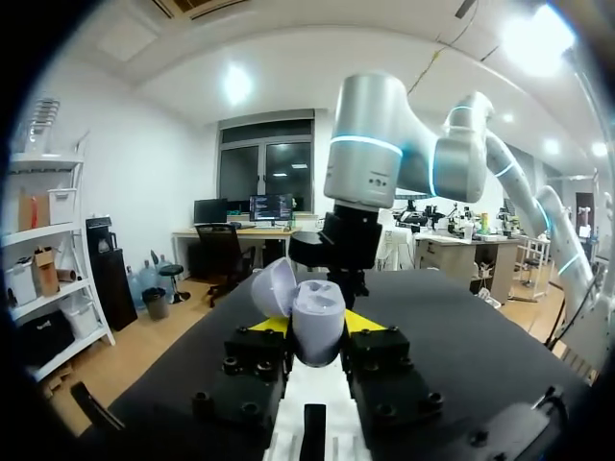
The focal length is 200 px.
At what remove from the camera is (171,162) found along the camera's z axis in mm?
2062

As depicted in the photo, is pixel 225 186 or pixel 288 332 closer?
pixel 288 332

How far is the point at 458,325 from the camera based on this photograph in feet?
0.988

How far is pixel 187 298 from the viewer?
75.58 inches

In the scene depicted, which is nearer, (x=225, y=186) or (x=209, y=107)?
(x=209, y=107)

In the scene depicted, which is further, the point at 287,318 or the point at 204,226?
the point at 204,226

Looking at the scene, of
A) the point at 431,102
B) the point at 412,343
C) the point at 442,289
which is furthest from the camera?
the point at 431,102

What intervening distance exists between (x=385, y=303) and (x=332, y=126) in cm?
285.3

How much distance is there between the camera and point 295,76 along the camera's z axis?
1750 millimetres

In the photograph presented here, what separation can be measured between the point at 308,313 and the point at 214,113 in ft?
10.781

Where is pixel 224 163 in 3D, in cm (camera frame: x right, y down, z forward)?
(-156.6, -120.9, 303.4)

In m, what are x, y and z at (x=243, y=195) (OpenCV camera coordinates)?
(-1.177, -0.636, 3.072)

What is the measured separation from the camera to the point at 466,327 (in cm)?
28.6

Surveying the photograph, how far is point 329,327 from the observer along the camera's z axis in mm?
85

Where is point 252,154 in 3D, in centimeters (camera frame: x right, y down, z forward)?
(-104.1, -130.7, 297.5)

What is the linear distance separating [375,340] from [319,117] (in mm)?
3161

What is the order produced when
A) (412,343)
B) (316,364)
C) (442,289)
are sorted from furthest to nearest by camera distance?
(442,289), (412,343), (316,364)

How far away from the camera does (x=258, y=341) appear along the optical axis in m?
0.073

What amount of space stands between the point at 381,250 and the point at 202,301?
1924 millimetres

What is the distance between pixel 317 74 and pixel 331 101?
26.62 inches

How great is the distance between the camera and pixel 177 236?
87.19 inches

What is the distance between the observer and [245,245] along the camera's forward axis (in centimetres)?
239.2

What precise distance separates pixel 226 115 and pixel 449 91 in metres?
3.166
